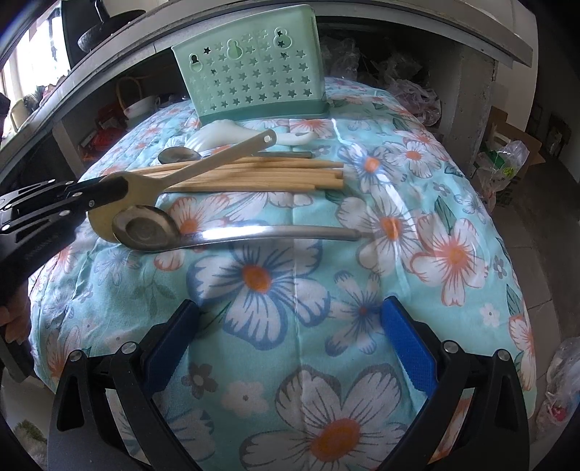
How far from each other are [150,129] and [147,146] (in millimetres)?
91

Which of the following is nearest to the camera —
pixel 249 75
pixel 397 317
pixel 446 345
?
pixel 446 345

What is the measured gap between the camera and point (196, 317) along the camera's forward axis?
0.10 m

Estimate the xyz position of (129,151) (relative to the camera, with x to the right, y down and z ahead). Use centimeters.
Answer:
(-25.6, -14.2, 27.4)

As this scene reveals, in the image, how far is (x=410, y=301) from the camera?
0.10 m

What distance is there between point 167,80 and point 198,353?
4.035 feet

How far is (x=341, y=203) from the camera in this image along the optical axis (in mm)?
142

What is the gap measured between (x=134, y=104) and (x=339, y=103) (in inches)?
32.28

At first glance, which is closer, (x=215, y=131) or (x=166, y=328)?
(x=166, y=328)

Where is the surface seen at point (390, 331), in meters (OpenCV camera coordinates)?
(0.047, 0.042, 0.088)

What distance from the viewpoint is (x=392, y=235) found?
12.8cm

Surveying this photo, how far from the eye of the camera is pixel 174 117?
343mm

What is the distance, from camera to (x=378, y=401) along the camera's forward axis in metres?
0.07

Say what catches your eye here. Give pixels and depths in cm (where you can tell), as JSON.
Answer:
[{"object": "cardboard box", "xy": [508, 126]}, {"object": "floral cloth", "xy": [290, 283], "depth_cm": 11.1}]

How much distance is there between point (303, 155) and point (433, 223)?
11.9cm

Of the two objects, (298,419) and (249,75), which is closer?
(298,419)

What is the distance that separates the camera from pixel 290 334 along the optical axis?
0.301 ft

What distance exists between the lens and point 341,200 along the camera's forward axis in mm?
144
